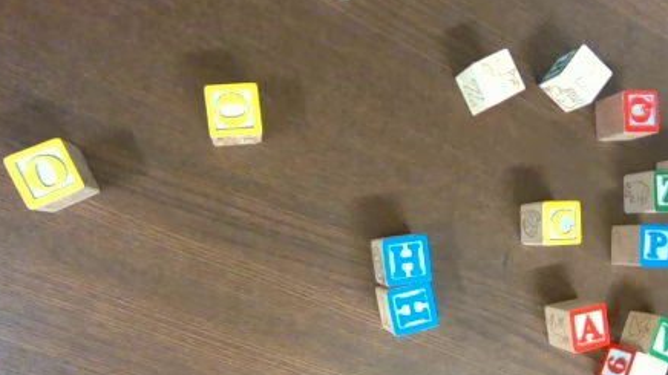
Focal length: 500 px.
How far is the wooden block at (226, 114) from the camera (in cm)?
29.0
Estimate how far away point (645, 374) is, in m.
0.358
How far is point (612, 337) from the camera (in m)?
0.387
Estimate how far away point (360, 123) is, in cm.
33.9
